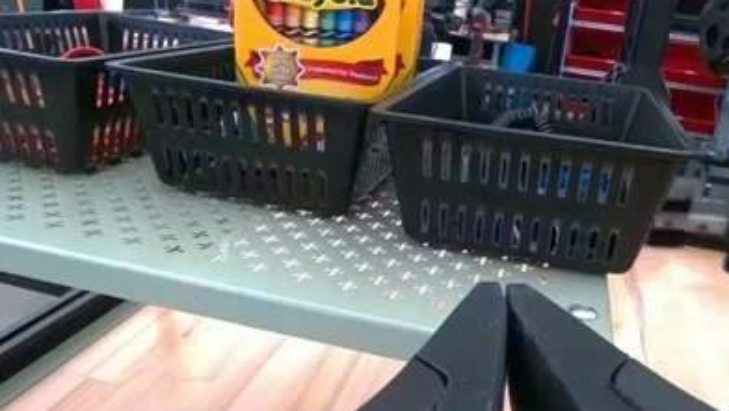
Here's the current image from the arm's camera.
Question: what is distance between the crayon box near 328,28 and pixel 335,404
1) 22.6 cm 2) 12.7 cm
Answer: 1) 22.6 cm

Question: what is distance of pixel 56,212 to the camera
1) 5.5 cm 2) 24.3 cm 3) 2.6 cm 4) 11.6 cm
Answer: 2) 24.3 cm

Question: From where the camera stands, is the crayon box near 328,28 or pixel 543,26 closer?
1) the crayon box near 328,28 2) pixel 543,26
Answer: 1) the crayon box near 328,28

